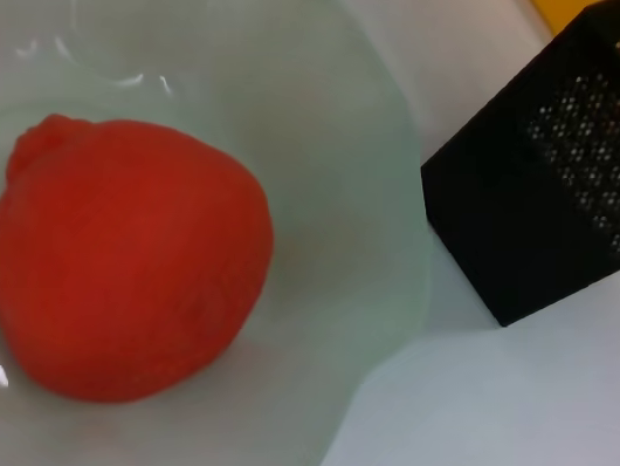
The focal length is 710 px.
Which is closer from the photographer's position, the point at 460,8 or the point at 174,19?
the point at 174,19

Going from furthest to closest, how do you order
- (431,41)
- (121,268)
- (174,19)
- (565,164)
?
(431,41)
(174,19)
(565,164)
(121,268)

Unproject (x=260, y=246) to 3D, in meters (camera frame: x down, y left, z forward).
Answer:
(0.004, 0.015, 0.210)

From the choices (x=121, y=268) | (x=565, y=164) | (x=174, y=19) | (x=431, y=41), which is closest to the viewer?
(x=121, y=268)

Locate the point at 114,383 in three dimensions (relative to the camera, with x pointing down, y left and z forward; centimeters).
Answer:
(4.2, 5.4, 19.5)

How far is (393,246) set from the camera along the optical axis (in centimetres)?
23.8

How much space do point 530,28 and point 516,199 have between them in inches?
6.56

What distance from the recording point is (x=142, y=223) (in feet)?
0.61

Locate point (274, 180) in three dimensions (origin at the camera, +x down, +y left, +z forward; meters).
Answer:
(-0.020, 0.014, 0.271)

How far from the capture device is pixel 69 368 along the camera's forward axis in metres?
0.19

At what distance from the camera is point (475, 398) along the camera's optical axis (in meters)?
0.28

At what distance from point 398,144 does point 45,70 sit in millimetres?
131

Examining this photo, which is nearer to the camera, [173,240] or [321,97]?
[173,240]

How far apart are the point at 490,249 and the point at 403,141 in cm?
6.0

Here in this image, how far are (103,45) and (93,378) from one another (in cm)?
13.8

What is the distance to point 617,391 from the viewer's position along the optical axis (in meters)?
0.30

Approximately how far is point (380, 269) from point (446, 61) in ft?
0.52

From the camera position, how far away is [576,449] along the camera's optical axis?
282 mm

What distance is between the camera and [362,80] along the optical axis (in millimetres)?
257

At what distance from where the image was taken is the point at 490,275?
28.3 centimetres

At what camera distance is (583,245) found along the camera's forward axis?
9.64 inches

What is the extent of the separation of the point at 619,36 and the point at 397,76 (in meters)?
0.10
